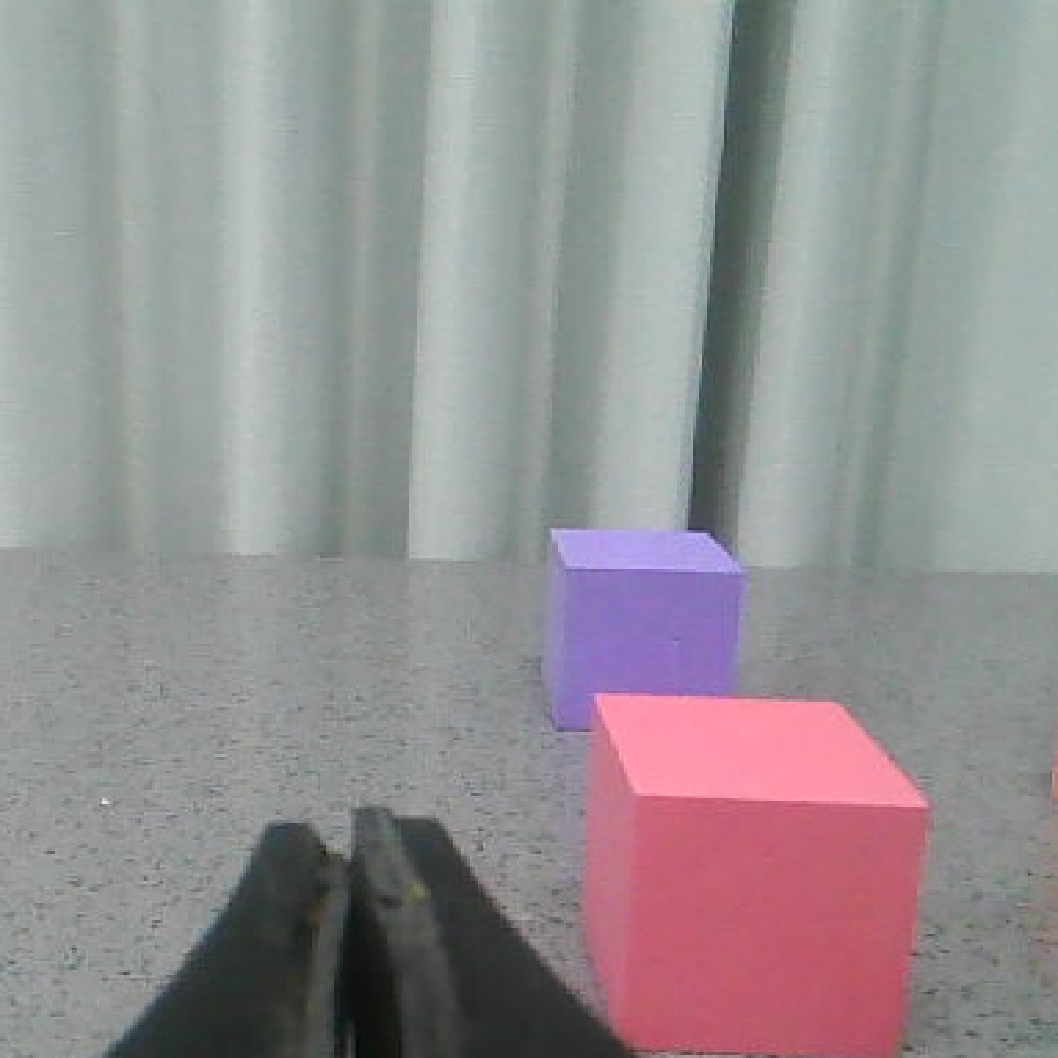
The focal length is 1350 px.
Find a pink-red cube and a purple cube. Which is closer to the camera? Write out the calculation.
Pink-red cube: at (758, 830), depth ≈ 28.0 cm
Purple cube: at (647, 600), depth ≈ 46.8 cm
Compare the depths: 28.0 < 46.8
Closer to the camera: pink-red cube
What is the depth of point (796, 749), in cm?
30.4
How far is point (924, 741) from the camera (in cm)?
47.9
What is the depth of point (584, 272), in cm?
70.2
